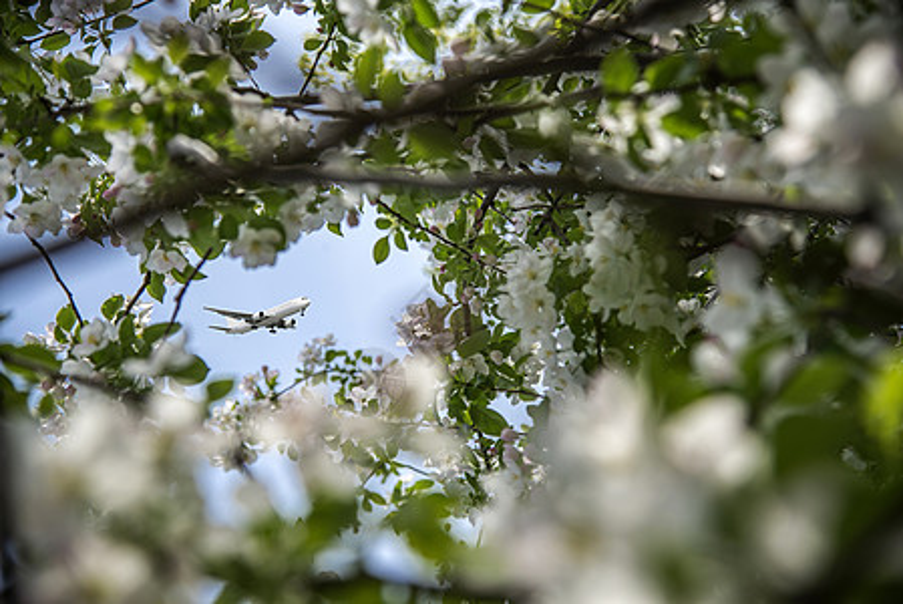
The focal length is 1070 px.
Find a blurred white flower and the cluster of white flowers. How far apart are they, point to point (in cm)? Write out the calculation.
Blurred white flower: at (737, 298), depth ~ 65.8 cm
Cluster of white flowers: at (624, 270), depth ~ 95.1 cm
Offset across the image ~ 3.4 cm
Depth offset = 95.1 - 65.8 = 29.3 cm
Distance = sqrt(offset across the image**2 + depth offset**2) = sqrt(3.4**2 + 29.3**2) = 29.5 cm
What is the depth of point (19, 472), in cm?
55.0
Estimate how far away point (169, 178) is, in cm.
90.0
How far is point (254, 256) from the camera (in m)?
0.947
